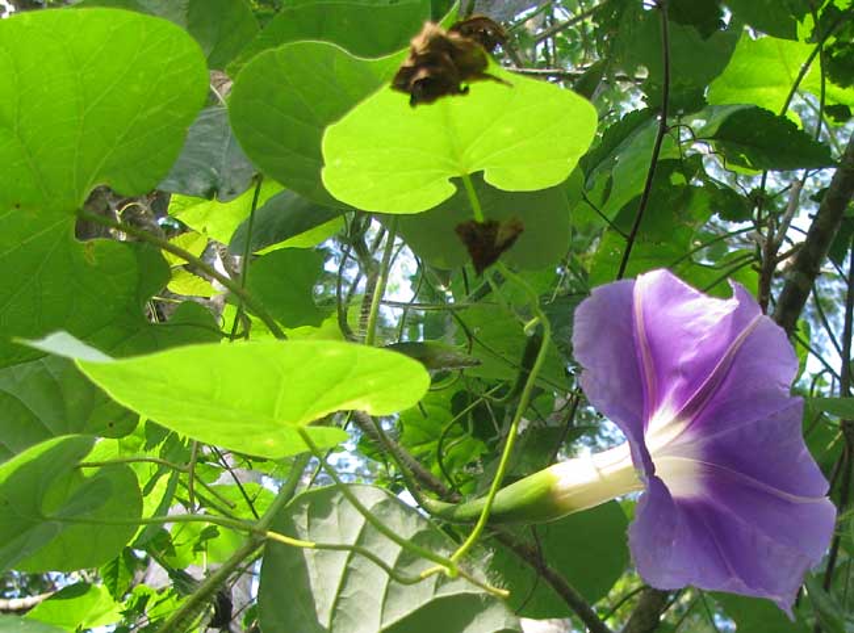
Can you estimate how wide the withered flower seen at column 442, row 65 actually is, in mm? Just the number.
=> 20
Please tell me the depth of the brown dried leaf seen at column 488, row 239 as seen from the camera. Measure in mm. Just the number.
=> 335
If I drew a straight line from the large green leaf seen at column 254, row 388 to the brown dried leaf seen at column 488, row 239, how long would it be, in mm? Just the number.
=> 76
